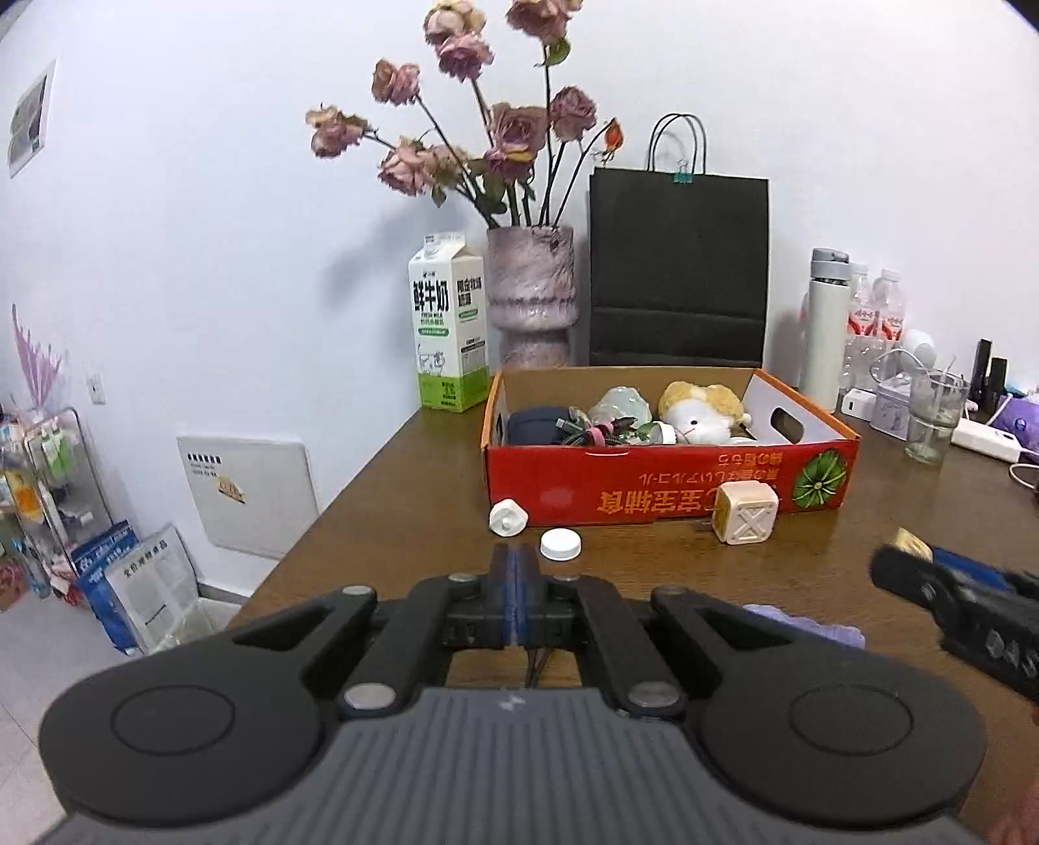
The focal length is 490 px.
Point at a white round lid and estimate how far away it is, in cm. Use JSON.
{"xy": [560, 544], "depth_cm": 34.3}
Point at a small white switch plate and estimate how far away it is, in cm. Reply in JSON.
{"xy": [99, 400], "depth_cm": 104.4}
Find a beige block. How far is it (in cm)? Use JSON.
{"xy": [745, 506], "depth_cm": 32.9}
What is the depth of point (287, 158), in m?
0.727
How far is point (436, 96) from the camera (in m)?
0.653
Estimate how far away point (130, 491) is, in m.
1.159
